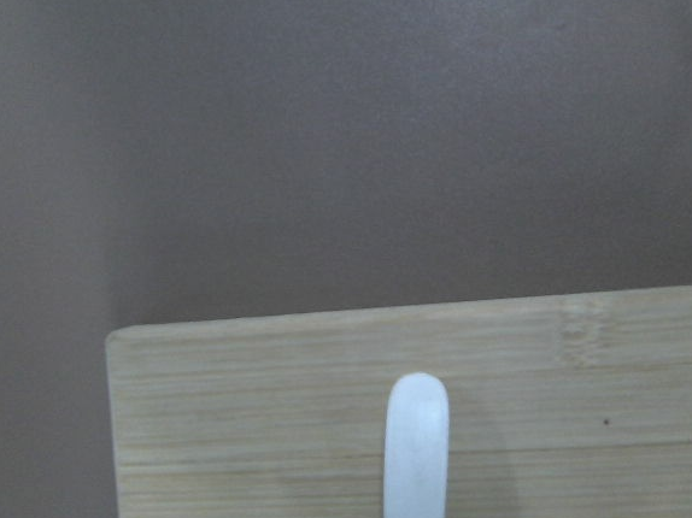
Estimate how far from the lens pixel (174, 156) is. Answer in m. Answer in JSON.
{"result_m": 0.190}
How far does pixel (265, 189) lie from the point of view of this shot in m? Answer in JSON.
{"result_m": 0.186}
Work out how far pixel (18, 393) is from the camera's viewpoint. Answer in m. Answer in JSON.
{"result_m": 0.199}
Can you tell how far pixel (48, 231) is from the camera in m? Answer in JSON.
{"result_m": 0.197}
